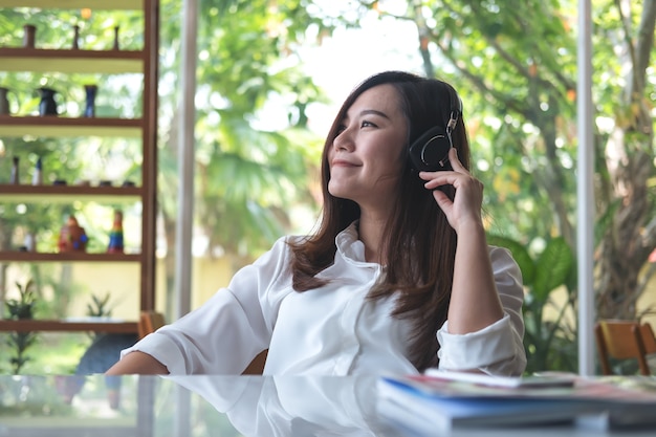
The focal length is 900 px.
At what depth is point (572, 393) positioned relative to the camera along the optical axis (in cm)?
76

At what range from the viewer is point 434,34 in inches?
176

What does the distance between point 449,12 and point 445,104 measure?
2799 millimetres

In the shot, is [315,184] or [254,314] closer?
[254,314]

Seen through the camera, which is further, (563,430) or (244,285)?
(244,285)

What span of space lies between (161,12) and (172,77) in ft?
1.09

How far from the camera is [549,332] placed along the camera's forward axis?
14.3 ft

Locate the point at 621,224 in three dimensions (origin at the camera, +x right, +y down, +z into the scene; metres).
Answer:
(1.47, 0.03, 4.51)

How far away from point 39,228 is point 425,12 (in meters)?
2.14

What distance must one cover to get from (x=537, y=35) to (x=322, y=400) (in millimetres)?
3865

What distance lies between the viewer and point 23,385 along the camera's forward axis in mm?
1105

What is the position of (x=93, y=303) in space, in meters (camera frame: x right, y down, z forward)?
(-1.05, 0.38, 4.03)

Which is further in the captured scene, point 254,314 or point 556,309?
point 556,309

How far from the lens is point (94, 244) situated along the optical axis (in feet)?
13.3

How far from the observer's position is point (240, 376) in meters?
1.15

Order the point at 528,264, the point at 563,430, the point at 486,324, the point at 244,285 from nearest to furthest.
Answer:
the point at 563,430 < the point at 486,324 < the point at 244,285 < the point at 528,264

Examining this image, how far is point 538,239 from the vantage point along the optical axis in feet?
14.6

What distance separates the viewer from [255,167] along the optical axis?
4.66 meters

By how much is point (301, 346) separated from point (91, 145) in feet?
9.76

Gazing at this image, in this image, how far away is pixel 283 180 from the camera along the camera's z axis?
477 centimetres

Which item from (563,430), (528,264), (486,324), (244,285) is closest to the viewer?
(563,430)

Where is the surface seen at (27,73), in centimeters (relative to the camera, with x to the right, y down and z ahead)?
(-138, -67, 415)

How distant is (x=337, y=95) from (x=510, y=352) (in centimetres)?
318
